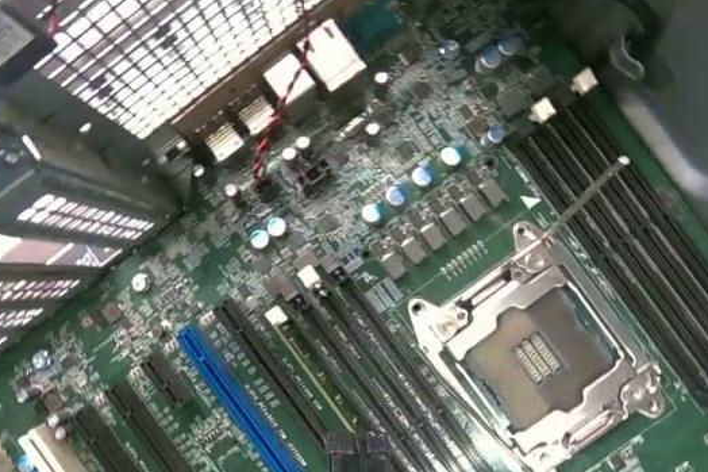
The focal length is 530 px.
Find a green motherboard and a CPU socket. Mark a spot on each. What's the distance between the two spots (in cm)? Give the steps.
Green motherboard: at (306, 307), depth: about 23.0 cm
CPU socket: at (531, 348), depth: about 23.2 cm
Offset across the image: about 10.0 cm
Depth offset = 23.2 - 23.0 = 0.2 cm
Straight-line distance = sqrt(offset across the image^2 + depth offset^2) = sqrt(10.0^2 + 0.2^2) = 10.0 cm
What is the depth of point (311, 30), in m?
0.207
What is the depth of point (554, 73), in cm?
23.1
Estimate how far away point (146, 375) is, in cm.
23.3
